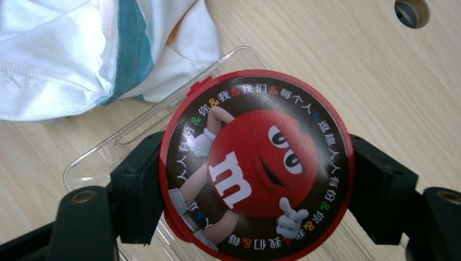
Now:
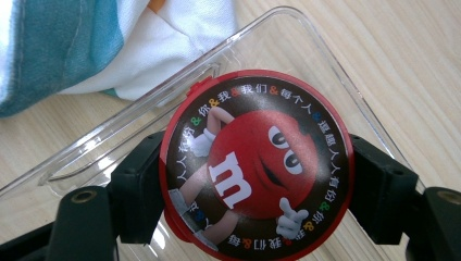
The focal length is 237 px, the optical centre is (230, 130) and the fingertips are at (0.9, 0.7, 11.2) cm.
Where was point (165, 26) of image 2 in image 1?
[175, 54]
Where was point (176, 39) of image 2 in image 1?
[183, 62]
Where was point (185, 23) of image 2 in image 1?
[188, 52]
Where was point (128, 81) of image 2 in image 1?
[152, 89]
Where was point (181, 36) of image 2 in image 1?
[185, 60]
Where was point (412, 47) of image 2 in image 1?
[343, 62]
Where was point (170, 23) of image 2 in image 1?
[178, 52]
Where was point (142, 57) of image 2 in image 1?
[162, 74]
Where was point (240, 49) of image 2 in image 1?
[224, 67]
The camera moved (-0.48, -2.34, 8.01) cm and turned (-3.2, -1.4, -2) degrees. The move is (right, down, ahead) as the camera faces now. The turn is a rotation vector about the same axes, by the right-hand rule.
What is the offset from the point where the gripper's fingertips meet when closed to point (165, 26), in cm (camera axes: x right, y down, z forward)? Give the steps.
In image 1: (175, 54)
Lens distortion: small
Corrected for the turn = (175, 54) rotated by (3.2, 1.4, 2) degrees = (183, 38)
Parallax in x = 183 − 165 = 18 px
Pixels from centre = 183 − 230 = -47 px
Depth = (focal length × move right − pixels from centre × move ahead) ÷ parallax = (237 × (-0.48) − (-47) × 8.01) ÷ 18 = (-113.76 − (-376.47)) ÷ 18 = 262.71 ÷ 18 = 14.6 cm
Right of the camera = (x − centre x) × depth ÷ focal length = (165 − 230) × 14.6 ÷ 237 = -4.0 cm
Down from the camera = (y − centre y) × depth ÷ focal length = (26 − 130) × 14.6 ÷ 237 = -6.4 cm
From the fingertips = (right, down, depth) − fingertips = (-4.0, -6.4, 14.6) − (0.9, 0.7, 11.2) = (-4.9, -7.1, 3.4) cm
Between the fingers? no
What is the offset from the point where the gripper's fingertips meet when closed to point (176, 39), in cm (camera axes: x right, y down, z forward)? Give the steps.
In image 1: (183, 62)
Lens distortion: small
Corrected for the turn = (183, 62) rotated by (3.2, 1.4, 2) degrees = (191, 46)
Parallax in x = 191 − 176 = 15 px
Pixels from centre = 191 − 230 = -39 px
Depth = (focal length × move right − pixels from centre × move ahead) ÷ parallax = (237 × (-0.48) − (-39) × 8.01) ÷ 15 = (-113.76 − (-312.39)) ÷ 15 = 198.63 ÷ 15 = 13.2 cm
Right of the camera = (x − centre x) × depth ÷ focal length = (176 − 230) × 13.2 ÷ 237 = -3.0 cm
Down from the camera = (y − centre y) × depth ÷ focal length = (39 − 130) × 13.2 ÷ 237 = -5.1 cm
From the fingertips = (right, down, depth) − fingertips = (-3.0, -5.1, 13.2) − (0.9, 0.7, 11.2) = (-3.9, -5.8, 2.0) cm
Between the fingers? no
